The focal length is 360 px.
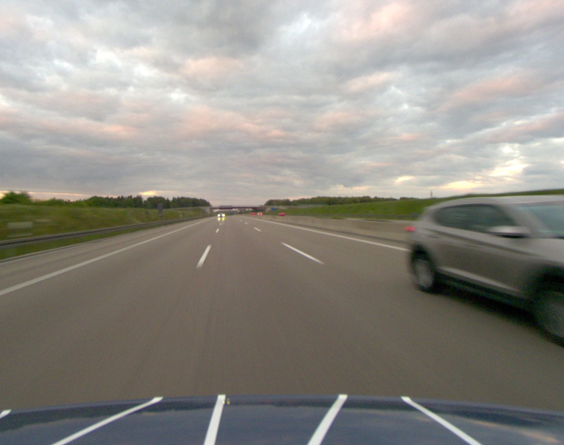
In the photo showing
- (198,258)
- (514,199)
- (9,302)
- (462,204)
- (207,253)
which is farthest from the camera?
(462,204)

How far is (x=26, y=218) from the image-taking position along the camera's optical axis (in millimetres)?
19275

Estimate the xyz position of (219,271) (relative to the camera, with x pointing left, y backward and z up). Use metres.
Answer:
(1.82, -9.84, -1.37)

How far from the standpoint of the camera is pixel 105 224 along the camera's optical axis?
30363 mm

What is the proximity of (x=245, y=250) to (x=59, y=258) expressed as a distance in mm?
7544

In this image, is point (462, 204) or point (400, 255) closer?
point (400, 255)

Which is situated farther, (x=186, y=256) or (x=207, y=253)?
(x=207, y=253)

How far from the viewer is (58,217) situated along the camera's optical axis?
23.0 metres

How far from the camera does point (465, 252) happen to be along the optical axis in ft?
24.0

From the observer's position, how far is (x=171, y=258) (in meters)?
12.9

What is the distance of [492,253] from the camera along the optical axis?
7.40 metres

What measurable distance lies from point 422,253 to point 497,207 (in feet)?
145

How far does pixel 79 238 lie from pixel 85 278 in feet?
38.7

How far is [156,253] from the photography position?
14.3 meters

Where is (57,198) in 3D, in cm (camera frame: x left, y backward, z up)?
(4683, -6743, 496)

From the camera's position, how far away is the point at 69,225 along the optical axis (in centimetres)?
2347

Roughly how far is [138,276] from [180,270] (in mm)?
1309

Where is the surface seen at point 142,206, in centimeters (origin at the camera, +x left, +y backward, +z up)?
(2177, -5234, 243)

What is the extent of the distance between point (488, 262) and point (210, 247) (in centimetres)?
1169

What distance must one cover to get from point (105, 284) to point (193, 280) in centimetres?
213

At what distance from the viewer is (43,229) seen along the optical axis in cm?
2016

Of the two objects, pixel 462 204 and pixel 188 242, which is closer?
pixel 188 242

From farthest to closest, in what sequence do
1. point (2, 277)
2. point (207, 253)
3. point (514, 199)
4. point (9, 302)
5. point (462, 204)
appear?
point (462, 204)
point (514, 199)
point (207, 253)
point (2, 277)
point (9, 302)
